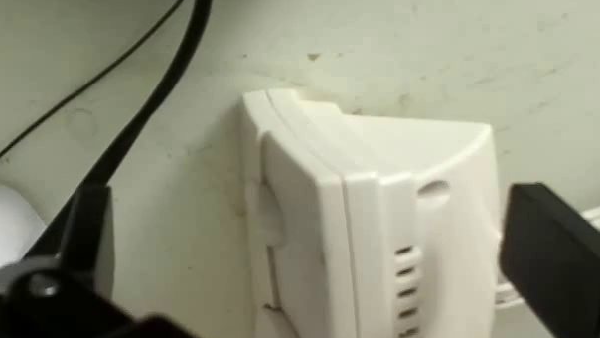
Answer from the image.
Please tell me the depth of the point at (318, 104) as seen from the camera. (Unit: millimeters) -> I'd estimate 214 mm.
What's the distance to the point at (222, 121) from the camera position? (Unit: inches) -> Depth: 8.7 in.
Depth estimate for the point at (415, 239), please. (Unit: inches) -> Its depth is about 6.7 in.
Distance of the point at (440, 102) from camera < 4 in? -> no
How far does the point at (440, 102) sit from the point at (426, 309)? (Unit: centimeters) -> Around 7.2 cm.
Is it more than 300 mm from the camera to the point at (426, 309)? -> no
